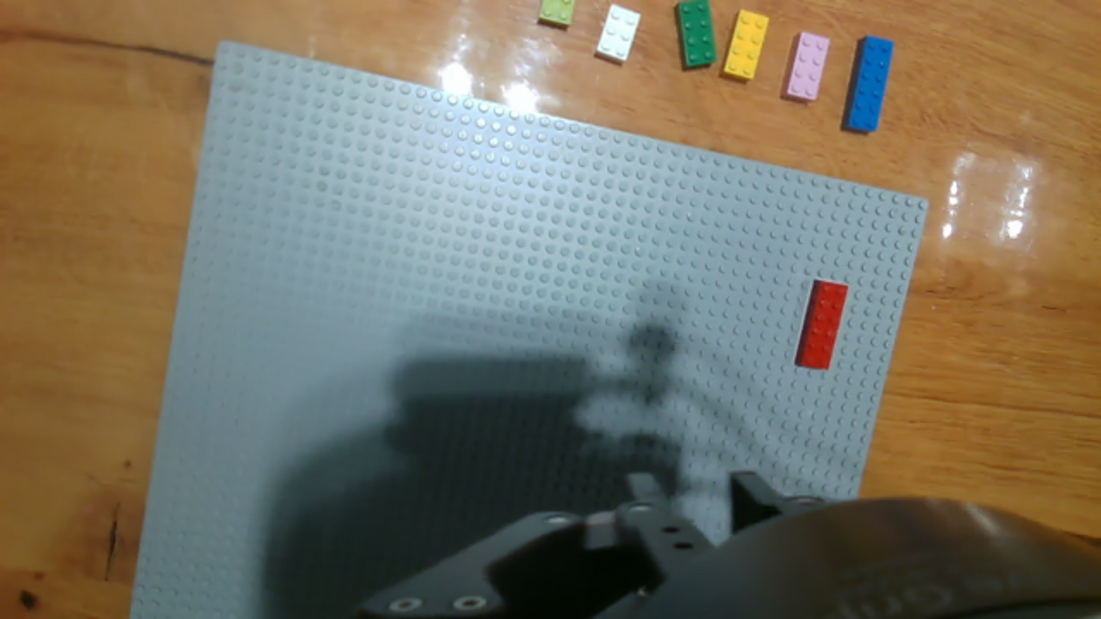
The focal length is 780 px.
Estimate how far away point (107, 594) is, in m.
0.41
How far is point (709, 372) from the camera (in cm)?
43.2
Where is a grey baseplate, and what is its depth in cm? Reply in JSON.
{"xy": [430, 258], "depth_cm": 40.5}
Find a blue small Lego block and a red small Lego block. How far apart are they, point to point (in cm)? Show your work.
Blue small Lego block: pixel (869, 85), depth ≈ 41.5 cm
Red small Lego block: pixel (819, 324), depth ≈ 42.8 cm
Offset in the image plane ≈ 12.9 cm
Depth offset = 42.8 − 41.5 = 1.3 cm
Straight-line distance = √(offset in the image plane² + depth offset²) = √(12.9² + 1.3²) = 13.0 cm
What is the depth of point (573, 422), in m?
0.42
